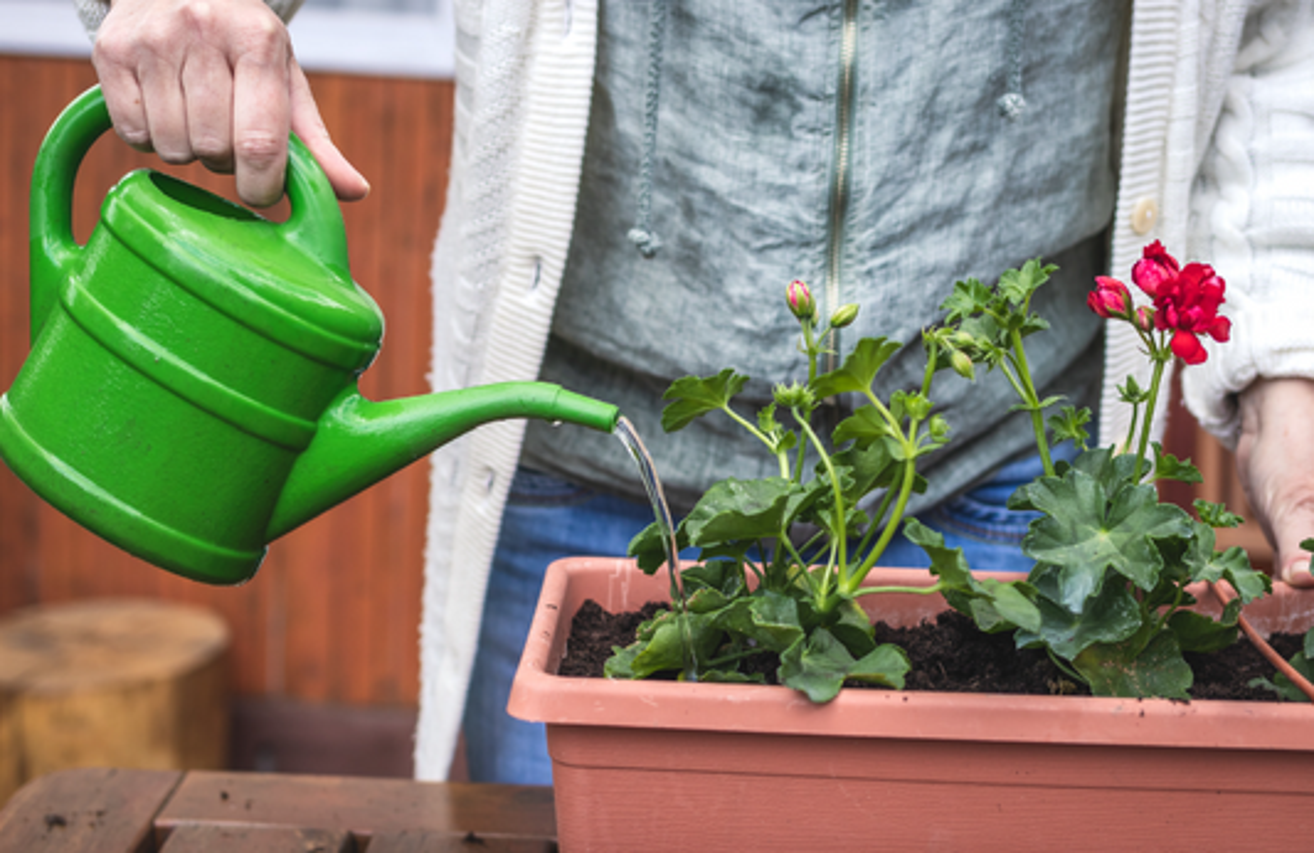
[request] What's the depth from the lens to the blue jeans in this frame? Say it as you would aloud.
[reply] one thousand eighty-eight millimetres
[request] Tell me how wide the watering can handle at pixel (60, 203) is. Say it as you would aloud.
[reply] one hundred thirty-seven millimetres
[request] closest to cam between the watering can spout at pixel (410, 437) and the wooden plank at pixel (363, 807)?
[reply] the watering can spout
